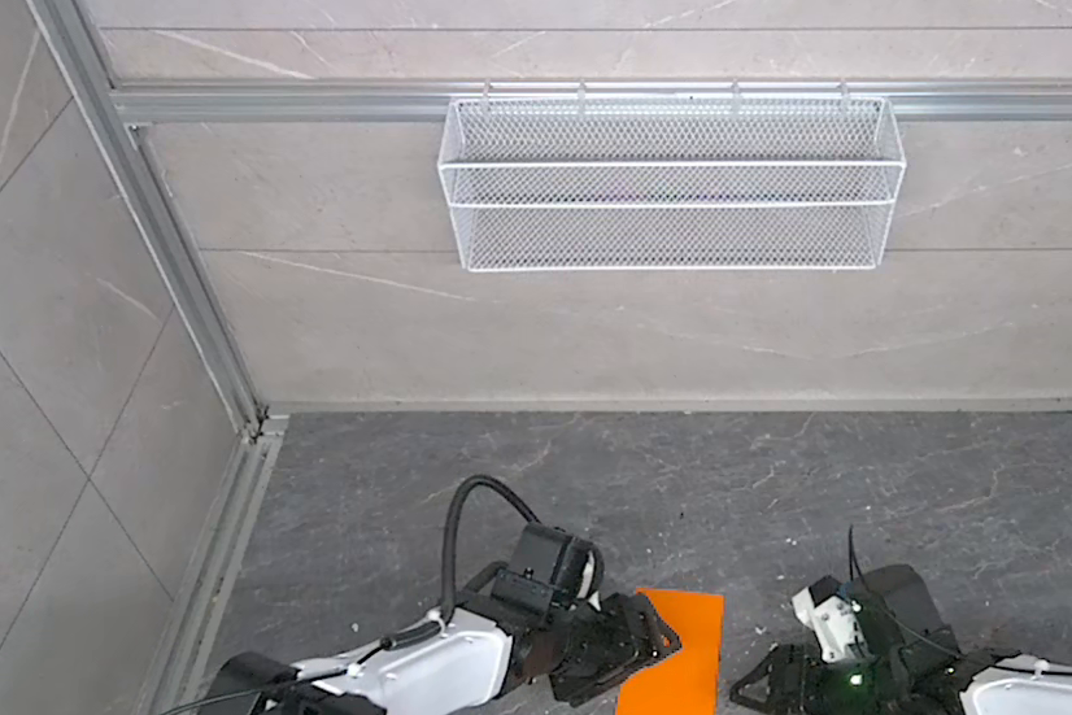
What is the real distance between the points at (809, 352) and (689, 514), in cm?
27.4
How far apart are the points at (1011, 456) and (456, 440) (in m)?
0.703
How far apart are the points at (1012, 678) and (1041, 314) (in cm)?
65.6
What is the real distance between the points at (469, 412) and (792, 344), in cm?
42.6
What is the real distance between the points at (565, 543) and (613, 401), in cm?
53.1
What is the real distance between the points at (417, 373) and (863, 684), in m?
0.725
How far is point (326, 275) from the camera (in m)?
1.109
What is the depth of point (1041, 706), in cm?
61.9
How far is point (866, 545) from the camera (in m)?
1.100
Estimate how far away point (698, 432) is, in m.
1.211
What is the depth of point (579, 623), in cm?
82.1
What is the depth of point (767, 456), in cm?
119.1
